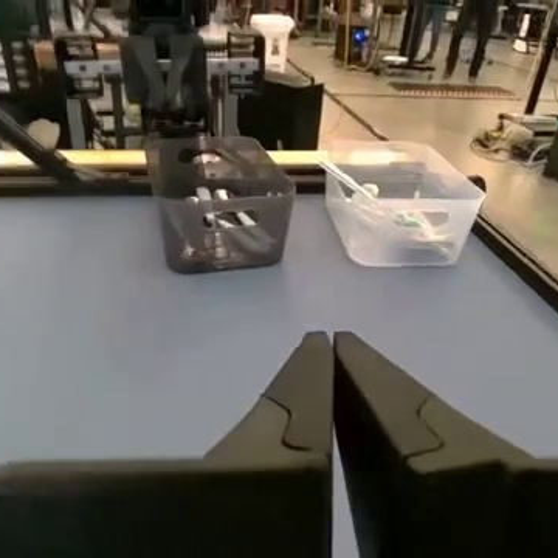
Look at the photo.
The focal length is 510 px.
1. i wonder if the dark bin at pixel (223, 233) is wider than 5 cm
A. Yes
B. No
A
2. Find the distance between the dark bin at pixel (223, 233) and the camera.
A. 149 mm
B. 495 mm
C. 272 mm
B
